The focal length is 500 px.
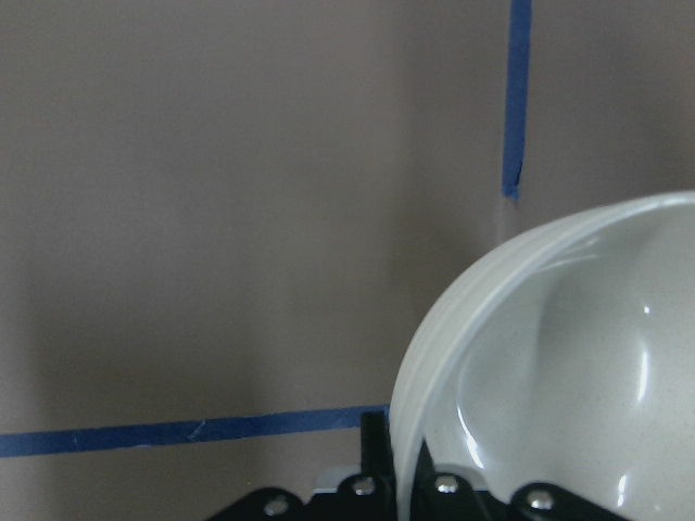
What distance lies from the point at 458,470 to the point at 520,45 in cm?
17.6

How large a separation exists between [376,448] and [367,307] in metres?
0.094

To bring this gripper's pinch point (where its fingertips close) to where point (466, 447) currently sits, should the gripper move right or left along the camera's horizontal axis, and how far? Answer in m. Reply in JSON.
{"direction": "right", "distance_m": 0.035}

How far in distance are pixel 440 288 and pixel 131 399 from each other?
0.461ft

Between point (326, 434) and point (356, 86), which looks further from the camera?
point (326, 434)

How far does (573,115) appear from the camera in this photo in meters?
0.226

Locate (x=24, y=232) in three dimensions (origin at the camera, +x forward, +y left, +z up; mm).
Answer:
(194, 126, 12)

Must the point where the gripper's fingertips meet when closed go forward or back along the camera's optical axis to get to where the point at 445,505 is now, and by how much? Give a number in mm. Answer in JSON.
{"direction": "back", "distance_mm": 54}

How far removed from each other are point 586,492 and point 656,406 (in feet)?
0.147

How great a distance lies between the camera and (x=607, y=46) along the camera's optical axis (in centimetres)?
22.4

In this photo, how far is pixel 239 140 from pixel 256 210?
0.094ft

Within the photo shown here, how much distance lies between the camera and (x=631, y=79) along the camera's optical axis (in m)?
0.228

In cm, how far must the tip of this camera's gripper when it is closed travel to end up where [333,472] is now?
8.3

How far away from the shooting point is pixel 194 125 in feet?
0.653

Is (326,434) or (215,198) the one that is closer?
(215,198)

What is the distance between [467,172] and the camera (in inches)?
8.70

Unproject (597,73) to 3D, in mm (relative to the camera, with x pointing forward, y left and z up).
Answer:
(225, -111, 85)

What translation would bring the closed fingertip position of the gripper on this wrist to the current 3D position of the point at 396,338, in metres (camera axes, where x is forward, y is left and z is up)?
(0.067, -0.009, 0.023)

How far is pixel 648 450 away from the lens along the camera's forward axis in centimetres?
20.2

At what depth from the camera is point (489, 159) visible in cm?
22.2

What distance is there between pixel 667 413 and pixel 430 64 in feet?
0.562

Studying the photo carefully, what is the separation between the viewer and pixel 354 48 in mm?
205

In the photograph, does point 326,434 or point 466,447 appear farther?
point 326,434

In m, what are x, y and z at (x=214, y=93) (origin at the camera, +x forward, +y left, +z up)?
(0.198, 0.054, 0.067)

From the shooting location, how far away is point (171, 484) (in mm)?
219
